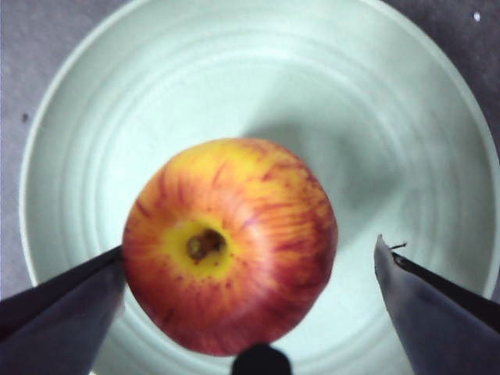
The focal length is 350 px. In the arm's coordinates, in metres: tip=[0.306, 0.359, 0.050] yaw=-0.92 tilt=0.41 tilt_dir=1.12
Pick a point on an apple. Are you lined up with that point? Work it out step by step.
Apple: at (230, 234)
Spot straight below the gripper: (255, 254)
Offset right in the image ≈ 0.000 m
Offset up in the image ≈ 0.013 m
Image right, in the arm's axes = (cos(yaw), sin(yaw)) = (cos(-0.92), sin(-0.92)) = (0.606, -0.796)
Image up, in the arm's axes = (-sin(yaw), cos(yaw)) = (0.796, 0.606)
Move = offset right × image right + offset up × image up = 0.000 × (0.606, -0.796) + 0.013 × (0.796, 0.606) = (0.010, 0.008) m
Target = tip + move = (0.306, 0.359) + (0.010, 0.008) = (0.316, 0.367) m
Distance to move = √(0.010² + 0.008²) = 0.013 m
Lined up (within 0.02 m)? 0.013 < 0.02, so yes
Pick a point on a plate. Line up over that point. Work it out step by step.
Plate: at (336, 80)
Spot straight below the gripper: (255, 254)
Offset right in the image ≈ 0.030 m
Offset up in the image ≈ 0.073 m
Image right, in the arm's axes = (cos(yaw), sin(yaw)) = (cos(-0.92), sin(-0.92)) = (0.606, -0.796)
Image up, in the arm's axes = (-sin(yaw), cos(yaw)) = (0.796, 0.606)
Move = offset right × image right + offset up × image up = 0.030 × (0.606, -0.796) + 0.073 × (0.796, 0.606) = (0.076, 0.020) m
Target = tip + move = (0.306, 0.359) + (0.076, 0.020) = (0.382, 0.379) m
Distance to move = √(0.076² + 0.020²) = 0.079 m
Lined up before moving (within 0.02 m)? 0.079 ≥ 0.02, so no
